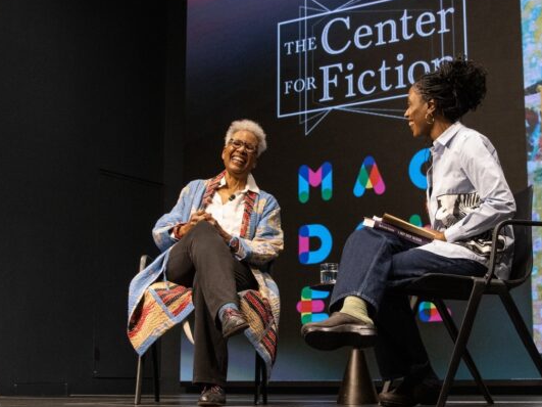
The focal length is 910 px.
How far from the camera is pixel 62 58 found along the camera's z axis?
21.2 ft

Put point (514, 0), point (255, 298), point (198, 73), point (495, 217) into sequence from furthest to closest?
point (198, 73), point (514, 0), point (255, 298), point (495, 217)

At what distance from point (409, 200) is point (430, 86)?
2.69m

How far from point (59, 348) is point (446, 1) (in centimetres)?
340

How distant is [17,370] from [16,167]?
4.28ft

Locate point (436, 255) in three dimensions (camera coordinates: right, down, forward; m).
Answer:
(0.49, 0.15, 2.66)

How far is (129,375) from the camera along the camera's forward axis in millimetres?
6581

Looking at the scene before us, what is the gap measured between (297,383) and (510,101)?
222cm

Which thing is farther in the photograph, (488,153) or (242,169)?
(242,169)

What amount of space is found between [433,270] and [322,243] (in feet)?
10.8

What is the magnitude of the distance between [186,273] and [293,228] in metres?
2.88

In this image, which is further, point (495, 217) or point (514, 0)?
point (514, 0)

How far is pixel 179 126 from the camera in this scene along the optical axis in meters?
7.11

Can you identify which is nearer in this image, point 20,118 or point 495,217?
point 495,217

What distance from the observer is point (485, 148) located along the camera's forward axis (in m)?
2.78

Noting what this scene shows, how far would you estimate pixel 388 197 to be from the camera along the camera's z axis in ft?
18.8

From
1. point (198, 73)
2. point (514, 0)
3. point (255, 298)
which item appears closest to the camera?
point (255, 298)

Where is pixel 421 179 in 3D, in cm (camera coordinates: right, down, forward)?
(93, -15, 561)

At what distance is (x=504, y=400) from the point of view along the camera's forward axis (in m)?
4.03

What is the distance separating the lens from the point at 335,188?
5.99m

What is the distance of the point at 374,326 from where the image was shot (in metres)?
2.45

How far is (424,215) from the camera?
5529mm

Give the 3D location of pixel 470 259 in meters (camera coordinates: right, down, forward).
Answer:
(0.59, 0.17, 2.69)
